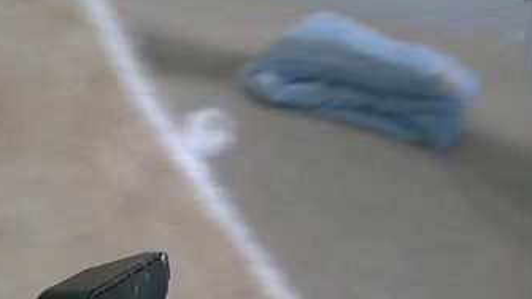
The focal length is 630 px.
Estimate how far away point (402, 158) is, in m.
0.393
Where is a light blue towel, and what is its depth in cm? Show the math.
Location: (332, 67)
Edges: (268, 50), (466, 103)
Apparent span = sqrt((466 - 268)**2 + (103 - 50)**2) = 205 px
Actual span ~ 14.1 cm
Depth = focal length * actual span / apparent span = 630 * 14.1 / 205 = 43.3 cm
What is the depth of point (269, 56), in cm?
43.6
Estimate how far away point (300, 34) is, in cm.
45.3
